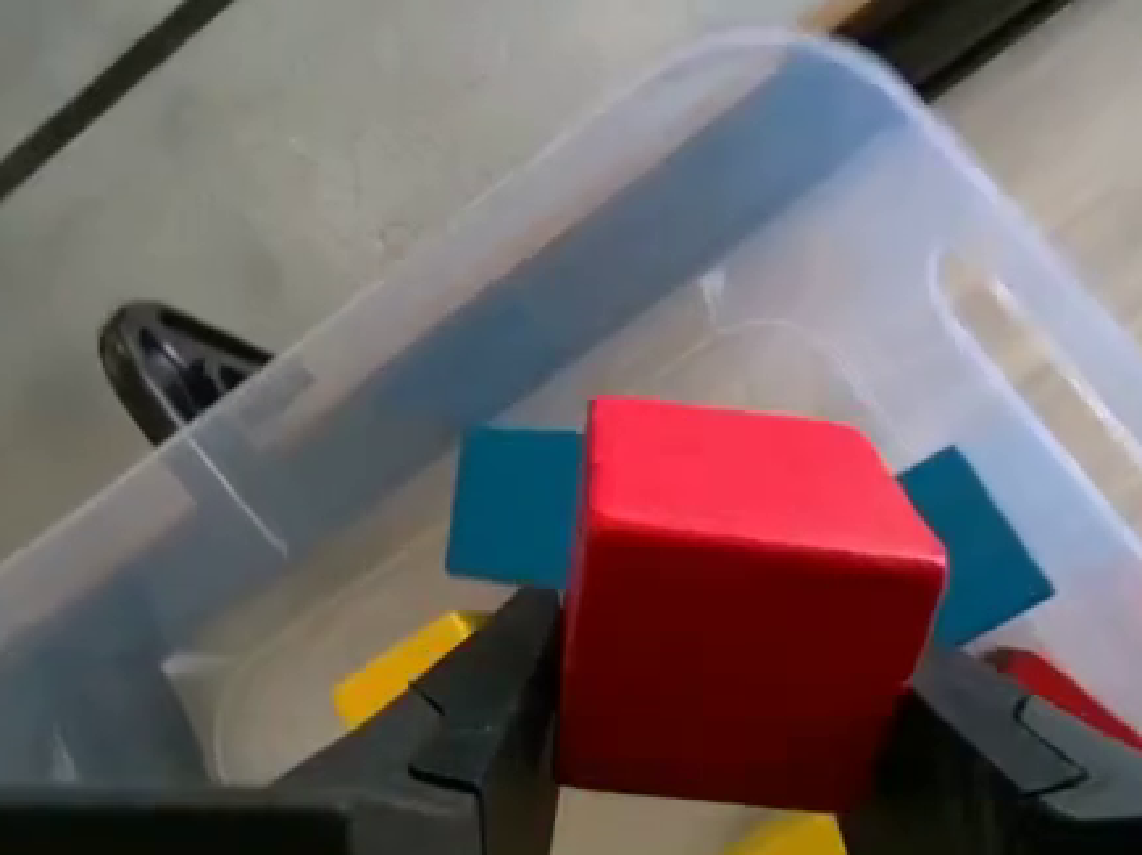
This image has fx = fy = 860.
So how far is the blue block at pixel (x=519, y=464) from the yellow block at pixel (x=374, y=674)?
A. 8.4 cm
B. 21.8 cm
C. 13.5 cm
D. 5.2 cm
D.

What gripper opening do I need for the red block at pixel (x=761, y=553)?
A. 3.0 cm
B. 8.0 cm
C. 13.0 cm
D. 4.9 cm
A.

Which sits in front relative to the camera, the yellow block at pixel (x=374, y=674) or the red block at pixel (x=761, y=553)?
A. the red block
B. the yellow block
A.

